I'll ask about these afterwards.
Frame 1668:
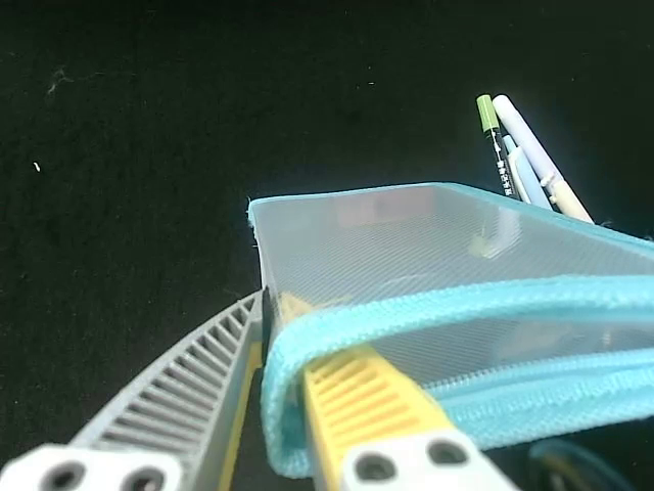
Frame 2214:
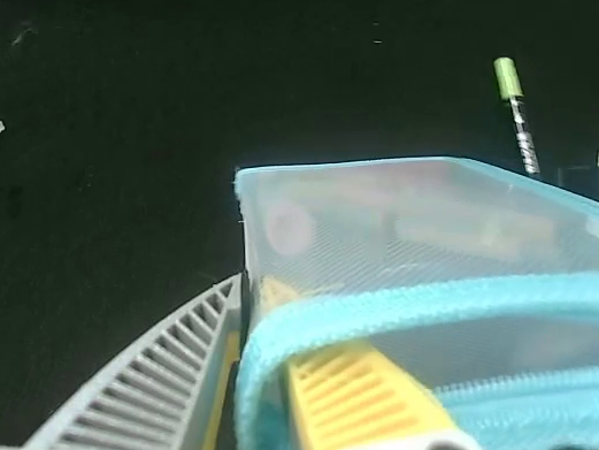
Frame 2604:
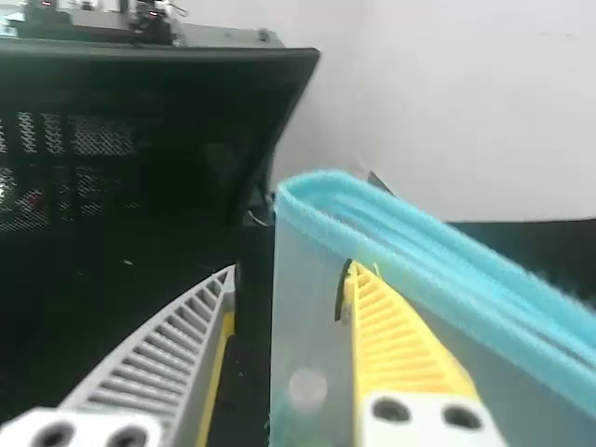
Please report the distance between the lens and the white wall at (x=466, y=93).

103.1 cm

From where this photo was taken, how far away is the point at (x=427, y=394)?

8.0 cm

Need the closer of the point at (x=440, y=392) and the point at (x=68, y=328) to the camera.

the point at (x=440, y=392)

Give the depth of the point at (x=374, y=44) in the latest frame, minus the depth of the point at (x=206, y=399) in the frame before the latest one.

126.9 cm

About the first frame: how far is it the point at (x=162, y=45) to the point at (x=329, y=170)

15.0 cm

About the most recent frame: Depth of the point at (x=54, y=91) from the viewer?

39.4 cm

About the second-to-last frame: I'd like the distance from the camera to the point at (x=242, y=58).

33.6 cm

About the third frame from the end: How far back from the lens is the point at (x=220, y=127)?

31.8 cm

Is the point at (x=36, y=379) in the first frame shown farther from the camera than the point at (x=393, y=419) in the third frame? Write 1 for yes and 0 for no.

1

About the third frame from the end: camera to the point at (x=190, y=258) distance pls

29.6 cm

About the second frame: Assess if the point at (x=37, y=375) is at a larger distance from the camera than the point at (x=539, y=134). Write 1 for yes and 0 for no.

0

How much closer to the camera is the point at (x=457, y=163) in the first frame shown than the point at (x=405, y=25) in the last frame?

91.4 cm

